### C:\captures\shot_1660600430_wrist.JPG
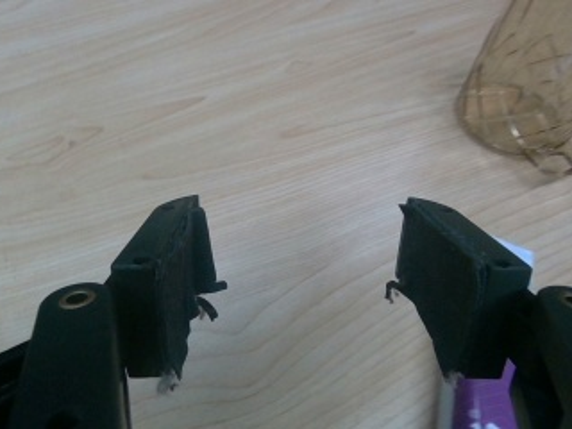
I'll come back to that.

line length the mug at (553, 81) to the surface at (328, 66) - 14.2 centimetres.
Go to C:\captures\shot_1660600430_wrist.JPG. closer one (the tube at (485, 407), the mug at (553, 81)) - The tube.
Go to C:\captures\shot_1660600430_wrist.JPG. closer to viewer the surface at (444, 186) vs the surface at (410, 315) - The surface at (410, 315).
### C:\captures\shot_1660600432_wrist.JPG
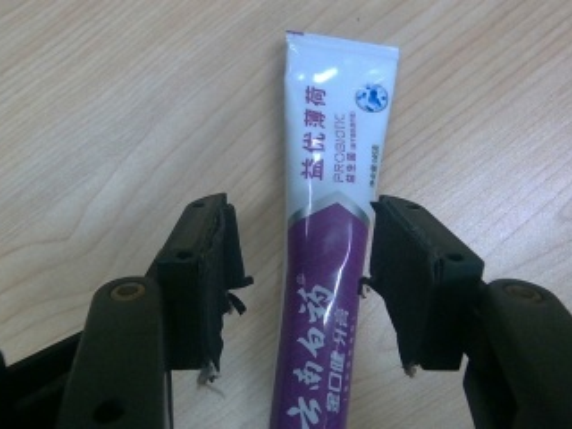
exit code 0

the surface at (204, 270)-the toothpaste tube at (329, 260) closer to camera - The surface at (204, 270).
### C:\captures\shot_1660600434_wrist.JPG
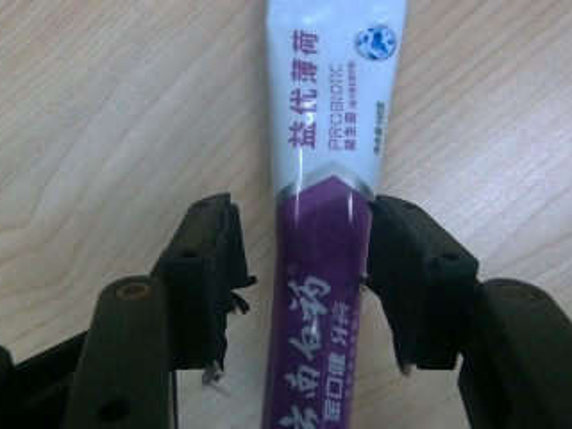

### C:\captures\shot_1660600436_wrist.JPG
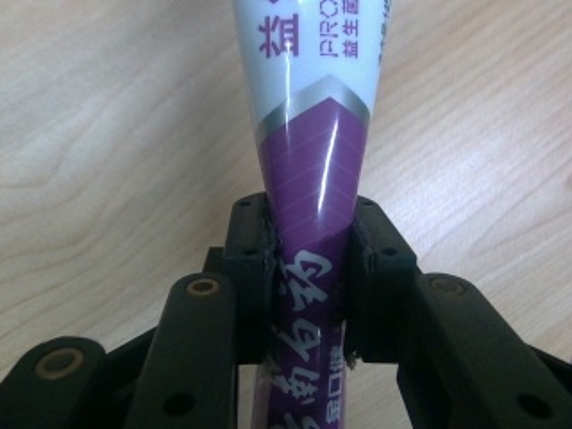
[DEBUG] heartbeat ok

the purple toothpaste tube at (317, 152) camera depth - 8.0 centimetres.
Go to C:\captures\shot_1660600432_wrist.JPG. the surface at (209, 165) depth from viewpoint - 16.5 centimetres.
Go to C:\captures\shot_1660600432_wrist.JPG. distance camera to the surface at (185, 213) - 9.7 centimetres.
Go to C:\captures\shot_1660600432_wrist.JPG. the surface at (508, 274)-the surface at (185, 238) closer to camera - The surface at (185, 238).
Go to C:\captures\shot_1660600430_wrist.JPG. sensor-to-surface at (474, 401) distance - 15.8 centimetres.
